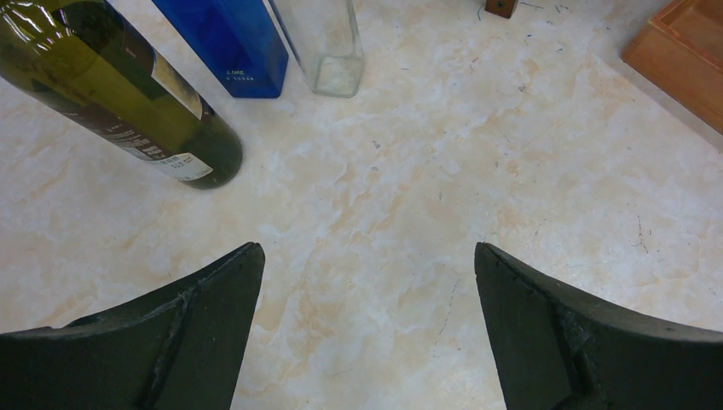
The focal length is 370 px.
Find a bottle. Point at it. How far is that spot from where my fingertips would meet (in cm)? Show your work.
Where the fingertips would meet: pixel (367, 253), depth ≈ 14.9 cm
Bottle: pixel (78, 59), depth ≈ 21.0 cm
Forward = object depth - fingertip depth = 21.0 - 14.9 = 6.1 cm
Right of the fingertips ≈ -16.6 cm
Down from the fingertips ≈ -10.3 cm
Total distance = √(forward² + right² + down²) = √(6.1² + (-16.6)² + (-10.3)²) = 20.5 cm
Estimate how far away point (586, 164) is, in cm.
33.3
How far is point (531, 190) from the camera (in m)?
0.333
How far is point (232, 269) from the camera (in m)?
0.116
